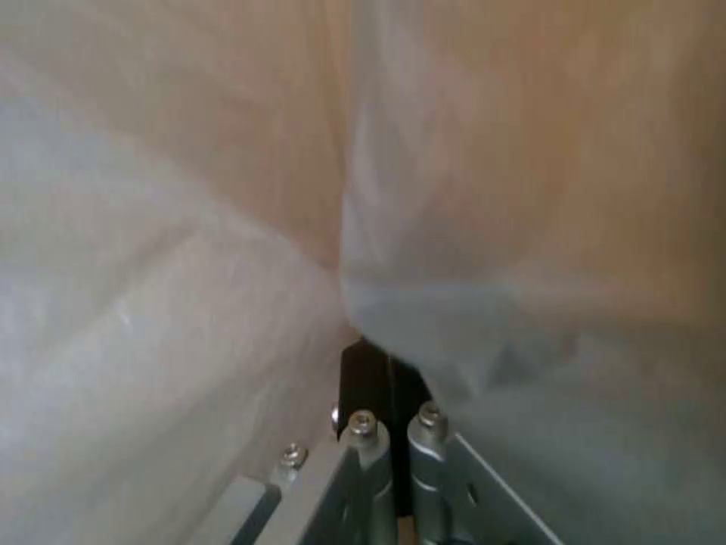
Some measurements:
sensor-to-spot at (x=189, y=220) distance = 14.0 cm
